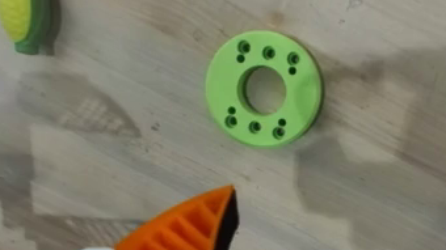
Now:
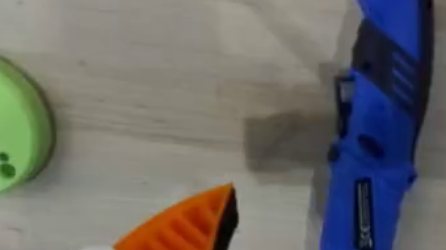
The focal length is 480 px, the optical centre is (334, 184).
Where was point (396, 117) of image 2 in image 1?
out of view
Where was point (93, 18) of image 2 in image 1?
[388, 50]
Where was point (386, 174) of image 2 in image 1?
out of view
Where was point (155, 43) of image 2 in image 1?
[423, 82]
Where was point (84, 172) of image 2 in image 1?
[322, 154]
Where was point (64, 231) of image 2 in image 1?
[282, 192]
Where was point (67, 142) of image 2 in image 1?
[321, 127]
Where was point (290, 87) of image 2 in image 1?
out of view
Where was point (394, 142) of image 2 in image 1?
out of view
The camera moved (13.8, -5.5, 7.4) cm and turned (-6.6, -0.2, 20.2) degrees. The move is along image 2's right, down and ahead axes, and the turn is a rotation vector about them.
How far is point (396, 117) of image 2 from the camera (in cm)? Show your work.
Same point in image 1: out of view, so can't triangulate
Depth by eye ≈ 26.4 cm
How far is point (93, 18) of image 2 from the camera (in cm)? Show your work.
Same point in image 1: (388, 50)
Lens distortion: small
With the camera's turn undone = (388, 50) rotated by (6.6, 0.2, -20.2) degrees = (330, -22)
Shift in x = 330 - 93 = 237 px
Pixels from centre = 330 - 334 = -4 px
Depth = (focal length × move right - pixels from centre × move ahead) / shift = (480 × 13.8 - (-4) × 7.4) / 237 = (6624 - (-29.6)) / 237 = 6653.6 / 237 = 28.1 cm
